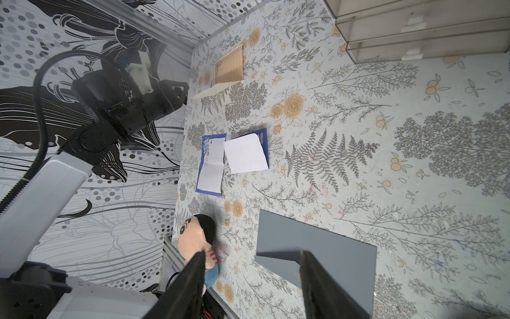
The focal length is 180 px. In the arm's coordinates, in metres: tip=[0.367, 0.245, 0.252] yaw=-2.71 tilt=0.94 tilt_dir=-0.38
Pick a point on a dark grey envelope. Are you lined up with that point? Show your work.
Dark grey envelope: at (317, 243)
Spot straight below the gripper: (363, 216)
Gap right in the picture: about -0.074 m
Gap up in the picture: about -0.048 m
Picture right, in the arm's axes = (cos(yaw), sin(yaw)) = (cos(-2.71), sin(-2.71)) = (-0.908, -0.418)
Picture up, in the arm's axes = (-sin(yaw), cos(yaw)) = (0.418, -0.908)
Move = gap right * picture right + gap up * picture up = -0.074 * (-0.908, -0.418) + (-0.048) * (0.418, -0.908) = (0.047, 0.075) m
New position = tip + move = (0.367, 0.245) + (0.047, 0.075) = (0.414, 0.320) m
Length of the move = sqrt(0.047^2 + 0.075^2) = 0.089 m
Lined up (within 0.02 m)? 0.089 >= 0.02, so no
